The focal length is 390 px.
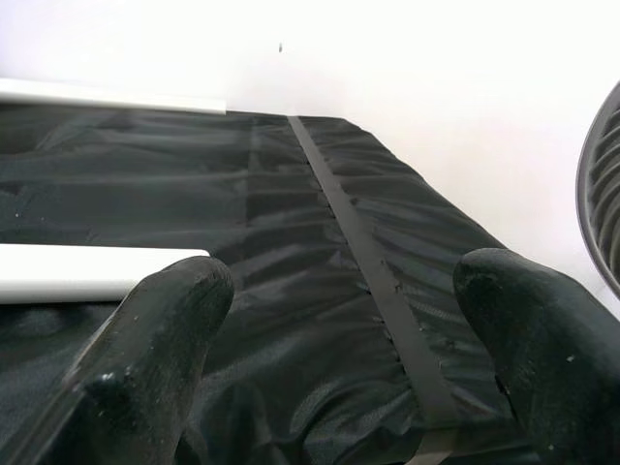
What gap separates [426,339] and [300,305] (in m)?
0.058

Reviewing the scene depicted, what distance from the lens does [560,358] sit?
0.209 feet

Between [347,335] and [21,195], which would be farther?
[21,195]

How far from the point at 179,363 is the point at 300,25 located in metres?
0.720

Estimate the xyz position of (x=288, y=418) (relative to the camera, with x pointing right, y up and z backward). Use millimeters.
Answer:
(-8, -68, -142)

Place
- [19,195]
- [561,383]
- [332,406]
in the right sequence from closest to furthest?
[561,383], [332,406], [19,195]

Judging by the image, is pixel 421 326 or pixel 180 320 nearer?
pixel 180 320

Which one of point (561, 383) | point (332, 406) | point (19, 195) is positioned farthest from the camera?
point (19, 195)

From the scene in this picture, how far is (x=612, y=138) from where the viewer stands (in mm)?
286

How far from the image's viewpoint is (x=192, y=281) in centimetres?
8.0

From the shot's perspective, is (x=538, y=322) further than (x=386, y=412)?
No

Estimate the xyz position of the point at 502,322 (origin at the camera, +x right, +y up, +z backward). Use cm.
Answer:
(4.0, -1.9, -8.1)

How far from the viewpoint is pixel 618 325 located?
60mm

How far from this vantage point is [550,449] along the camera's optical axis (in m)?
0.065

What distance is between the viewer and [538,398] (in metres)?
0.068

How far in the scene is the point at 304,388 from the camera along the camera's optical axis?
0.493ft

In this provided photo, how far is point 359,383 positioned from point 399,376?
0.056 ft

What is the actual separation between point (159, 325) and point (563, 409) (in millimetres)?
67

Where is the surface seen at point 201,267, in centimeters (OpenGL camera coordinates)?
(-2.4, -0.8, -8.6)

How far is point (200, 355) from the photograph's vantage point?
0.081m

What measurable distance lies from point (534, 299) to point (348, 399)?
0.322 ft

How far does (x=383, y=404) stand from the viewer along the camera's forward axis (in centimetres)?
15.1
